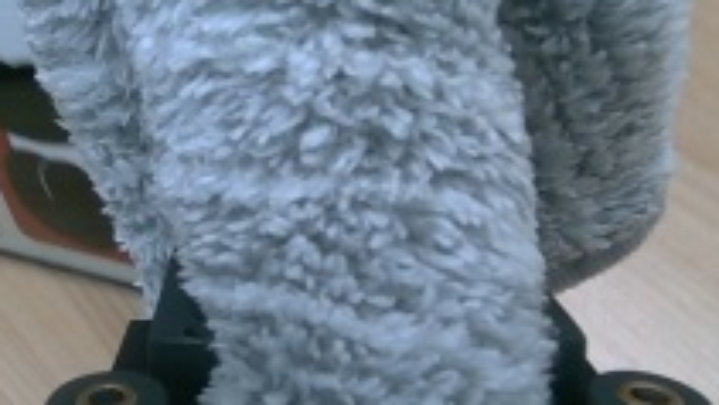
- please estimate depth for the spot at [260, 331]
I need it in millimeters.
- Roughly 71 mm.
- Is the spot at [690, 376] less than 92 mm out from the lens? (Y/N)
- N
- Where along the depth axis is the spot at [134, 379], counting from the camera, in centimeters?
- Estimated at 7.4 cm.
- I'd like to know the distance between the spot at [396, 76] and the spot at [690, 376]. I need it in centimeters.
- Roughly 17.3 cm in a straight line.
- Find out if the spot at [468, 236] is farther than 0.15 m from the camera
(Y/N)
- N
